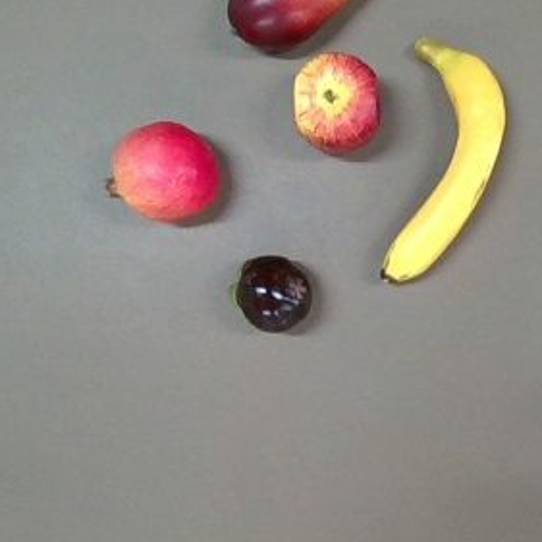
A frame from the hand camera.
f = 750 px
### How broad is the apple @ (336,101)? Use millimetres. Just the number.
62

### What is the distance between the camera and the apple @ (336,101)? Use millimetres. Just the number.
545

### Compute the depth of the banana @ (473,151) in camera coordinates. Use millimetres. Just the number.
569

